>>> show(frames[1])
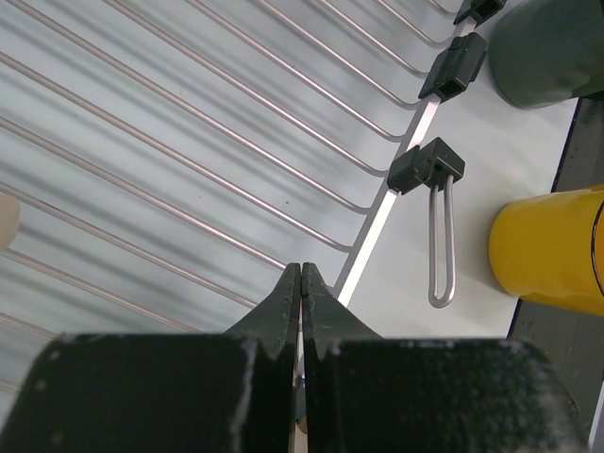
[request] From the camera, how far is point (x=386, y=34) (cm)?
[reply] 26.6
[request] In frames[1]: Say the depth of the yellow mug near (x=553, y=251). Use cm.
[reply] 24.0
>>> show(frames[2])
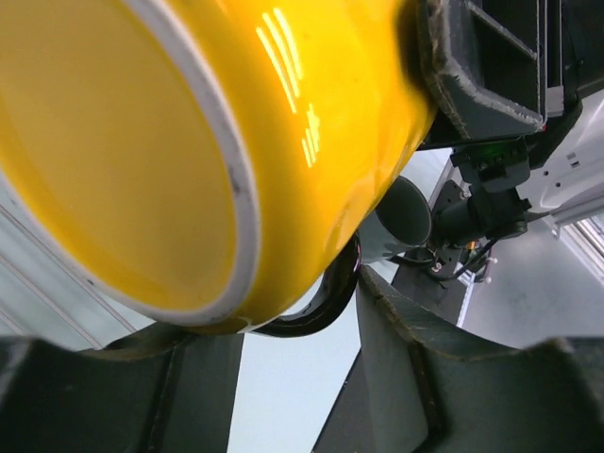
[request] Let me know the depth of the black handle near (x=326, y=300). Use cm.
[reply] 13.7
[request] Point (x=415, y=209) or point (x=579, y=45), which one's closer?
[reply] point (x=579, y=45)
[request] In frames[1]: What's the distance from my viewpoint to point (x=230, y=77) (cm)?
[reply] 21.5
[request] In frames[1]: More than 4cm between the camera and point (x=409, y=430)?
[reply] no
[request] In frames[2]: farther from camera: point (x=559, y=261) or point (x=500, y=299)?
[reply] point (x=559, y=261)
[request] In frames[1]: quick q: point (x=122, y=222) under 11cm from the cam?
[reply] no
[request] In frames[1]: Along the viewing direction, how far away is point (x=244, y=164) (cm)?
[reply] 22.5
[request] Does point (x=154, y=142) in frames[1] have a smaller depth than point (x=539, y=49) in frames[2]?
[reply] no
